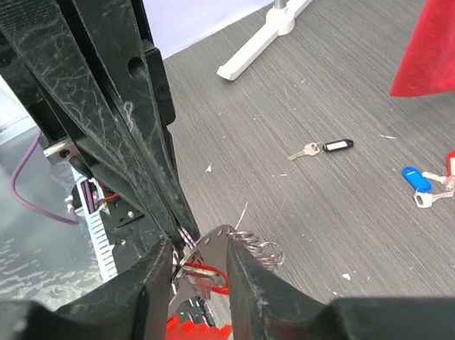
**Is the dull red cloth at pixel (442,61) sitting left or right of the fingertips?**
right

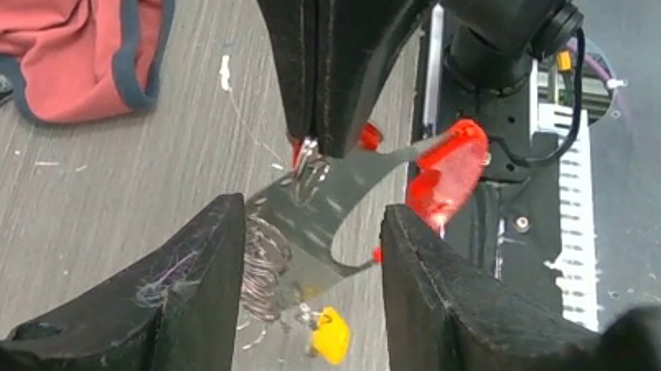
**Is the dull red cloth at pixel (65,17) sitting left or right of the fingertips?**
left

